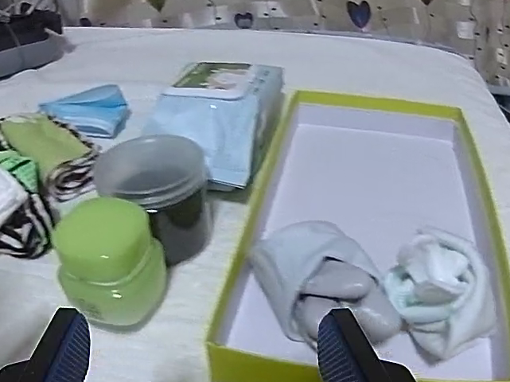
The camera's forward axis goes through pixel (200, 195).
(1) What is the 3D position of the green jar relative to the camera, given as x, y, z in centimetres with axes x right, y up, z backward?
Solution: [-4.3, -3.9, -23.9]
